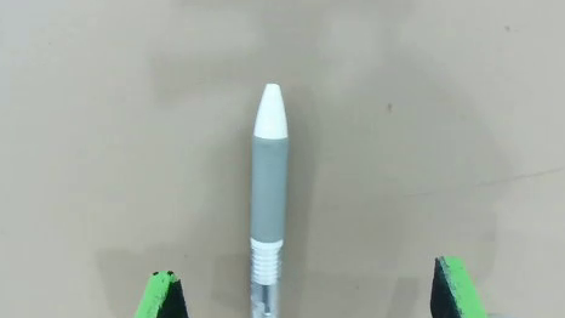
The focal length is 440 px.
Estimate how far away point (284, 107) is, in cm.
14.3
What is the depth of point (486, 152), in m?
0.153
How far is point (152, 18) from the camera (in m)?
0.130
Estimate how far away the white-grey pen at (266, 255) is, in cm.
14.7
